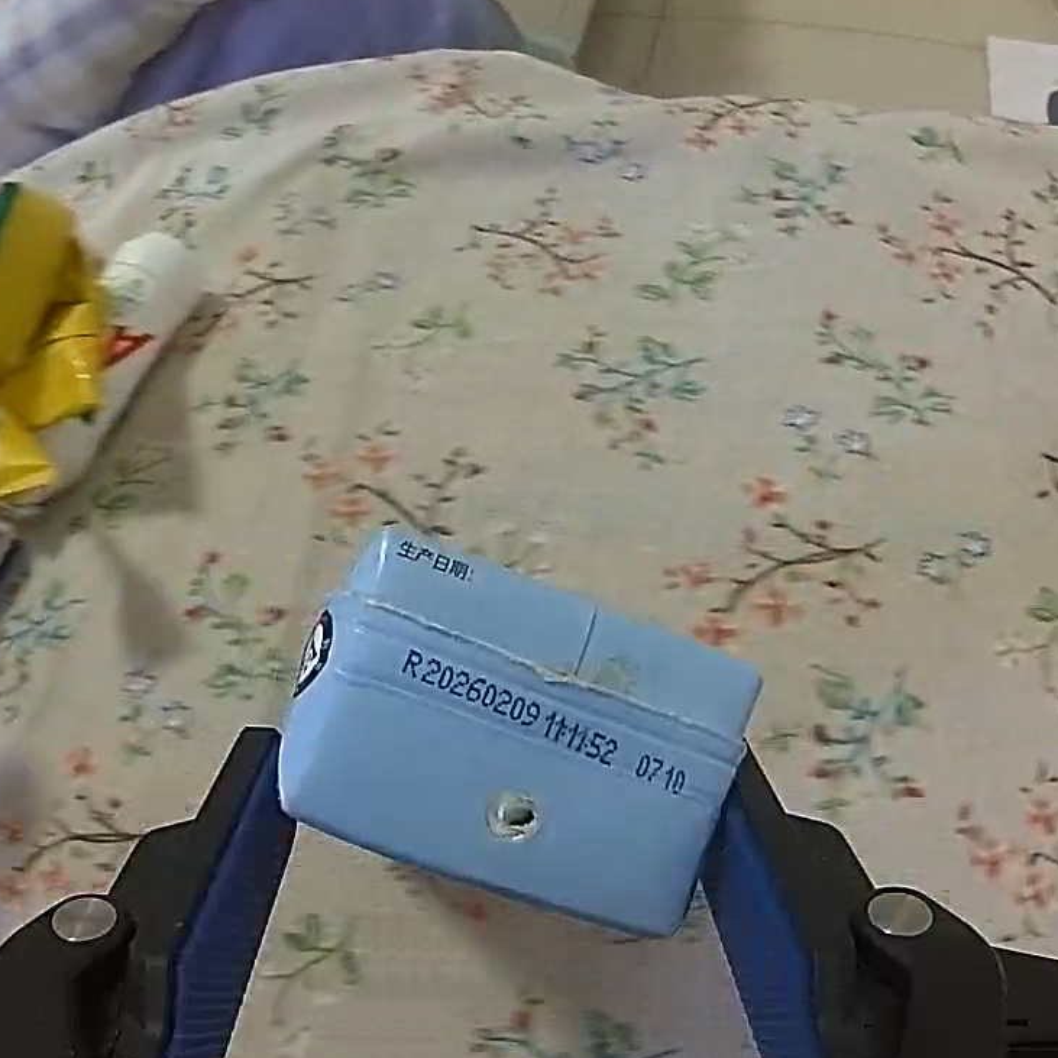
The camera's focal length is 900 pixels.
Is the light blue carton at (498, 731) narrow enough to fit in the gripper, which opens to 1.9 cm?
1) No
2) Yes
1
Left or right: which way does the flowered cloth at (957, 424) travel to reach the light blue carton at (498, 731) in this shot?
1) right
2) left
2
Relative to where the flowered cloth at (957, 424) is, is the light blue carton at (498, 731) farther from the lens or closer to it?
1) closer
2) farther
1
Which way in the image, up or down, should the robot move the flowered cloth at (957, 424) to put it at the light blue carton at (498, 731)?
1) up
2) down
2
